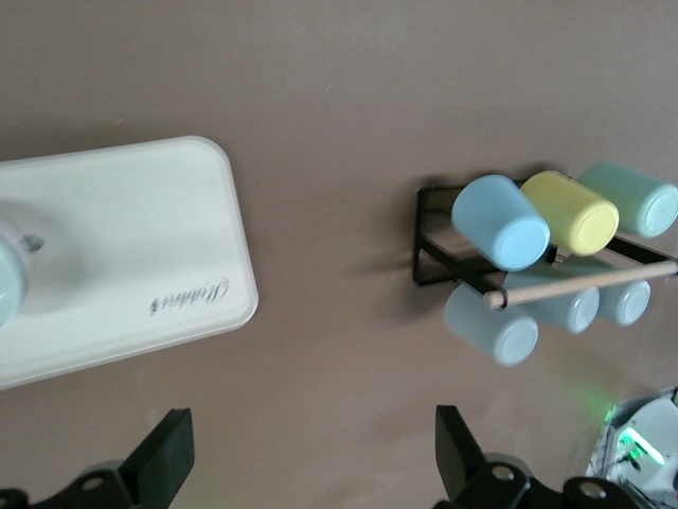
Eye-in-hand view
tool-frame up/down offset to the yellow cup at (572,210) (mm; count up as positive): +89
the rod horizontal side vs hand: right
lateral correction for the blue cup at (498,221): right
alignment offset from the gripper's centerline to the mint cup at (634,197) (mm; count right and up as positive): +314, +103
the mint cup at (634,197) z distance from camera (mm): 425
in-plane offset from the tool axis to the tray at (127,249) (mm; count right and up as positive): -213, +49
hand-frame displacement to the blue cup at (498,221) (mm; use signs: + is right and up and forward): +156, +78, +227
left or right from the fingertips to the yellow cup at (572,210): right
